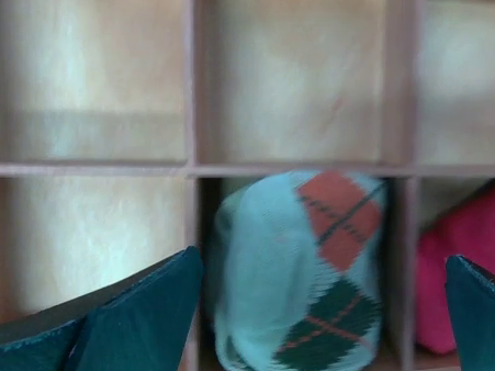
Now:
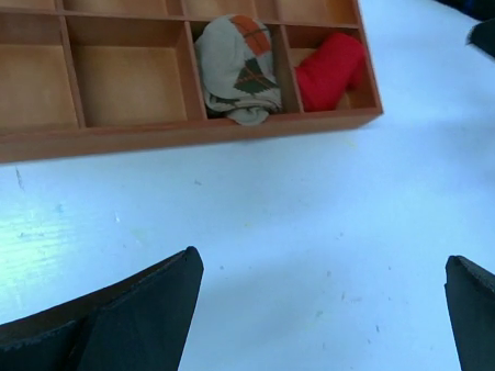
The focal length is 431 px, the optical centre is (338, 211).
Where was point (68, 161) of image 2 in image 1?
hidden
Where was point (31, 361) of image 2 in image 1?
on the gripper
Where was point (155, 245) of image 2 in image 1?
out of view
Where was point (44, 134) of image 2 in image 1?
out of view
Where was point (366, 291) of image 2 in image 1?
out of view
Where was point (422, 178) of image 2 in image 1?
out of view
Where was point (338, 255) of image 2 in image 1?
out of view
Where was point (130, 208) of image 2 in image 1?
out of view
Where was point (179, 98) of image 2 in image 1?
hidden
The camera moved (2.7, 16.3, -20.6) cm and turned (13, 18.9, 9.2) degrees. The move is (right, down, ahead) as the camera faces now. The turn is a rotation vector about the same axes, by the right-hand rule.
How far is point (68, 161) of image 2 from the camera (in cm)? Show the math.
Match in image 1: hidden, so can't triangulate
Estimated depth ≈ 32.4 cm
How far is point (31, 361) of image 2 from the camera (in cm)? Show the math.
Match in image 1: it moves with the camera, so can't triangulate
Estimated depth ≈ 6.7 cm
